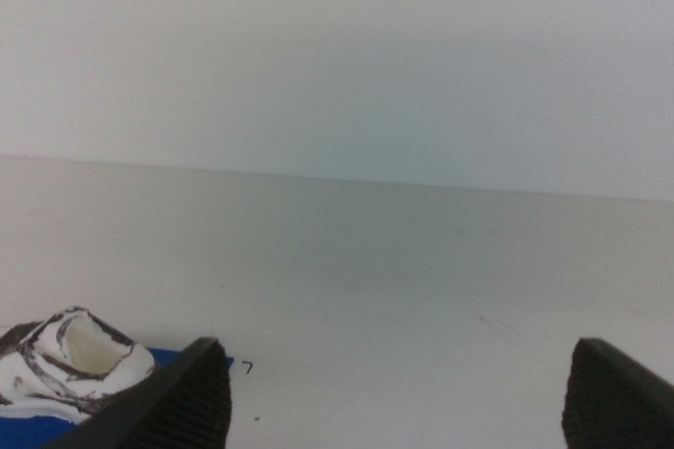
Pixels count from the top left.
The shoe seen at (53, 367) — how far ahead of the fingertips along the approach axis?
1: 6.2 centimeters
2: 18.7 centimeters
3: 3.6 centimeters
4: 10.8 centimeters
2

Would a move to the left bring the gripper in line with the shoe seen at (53, 367)?
1: Yes
2: No
1

